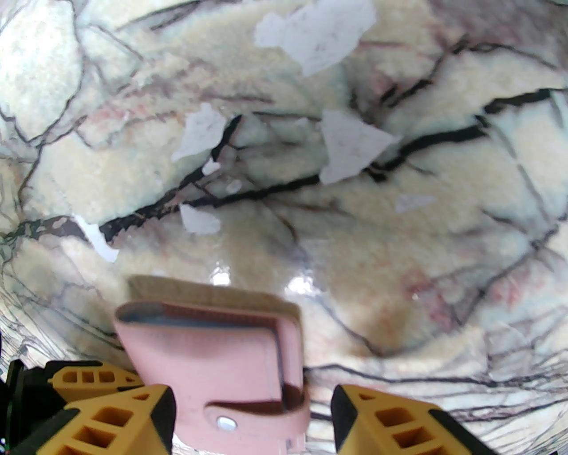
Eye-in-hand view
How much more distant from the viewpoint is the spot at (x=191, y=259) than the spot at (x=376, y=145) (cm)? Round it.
3 cm
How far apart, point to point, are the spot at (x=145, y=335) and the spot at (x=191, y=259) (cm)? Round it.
4 cm
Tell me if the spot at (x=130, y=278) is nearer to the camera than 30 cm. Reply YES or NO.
YES
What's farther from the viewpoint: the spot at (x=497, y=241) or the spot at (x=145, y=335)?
the spot at (x=145, y=335)
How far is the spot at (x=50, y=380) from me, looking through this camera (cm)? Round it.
12 cm
